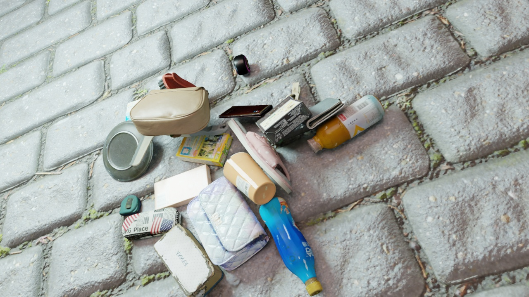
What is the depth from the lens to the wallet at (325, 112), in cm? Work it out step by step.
Edge pixels: (306, 126), (342, 102)
True size across the line of sight ≈ 10.6 cm
Size in the image = √((342 - 306)² + (126 - 102)²) = 43 px
Focal length ≈ 380 px
Distance from the camera = focal length × true size / size in the image = 380 × 10.6 / 43 = 93.7 cm
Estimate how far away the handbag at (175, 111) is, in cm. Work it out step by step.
Edge pixels: (129, 116), (210, 110)
True size across the line of sight ≈ 21.1 cm
Size in the image = √((210 - 129)² + (116 - 110)²) = 81 px
Distance from the camera = focal length × true size / size in the image = 380 × 21.1 / 81 = 99.0 cm
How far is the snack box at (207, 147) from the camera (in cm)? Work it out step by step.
Edge pixels: (180, 143), (229, 151)
True size across the line of sight ≈ 13.3 cm
Size in the image = √((229 - 180)² + (151 - 143)²) = 50 px
Distance from the camera = focal length × true size / size in the image = 380 × 13.3 / 50 = 101.1 cm
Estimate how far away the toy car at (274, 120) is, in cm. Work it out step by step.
Edge pixels: (279, 108), (272, 144)
True size across the line of sight ≈ 9.6 cm
Size in the image = √((279 - 272)² + (144 - 108)²) = 37 px
Distance from the camera = focal length × true size / size in the image = 380 × 9.6 / 37 = 98.6 cm
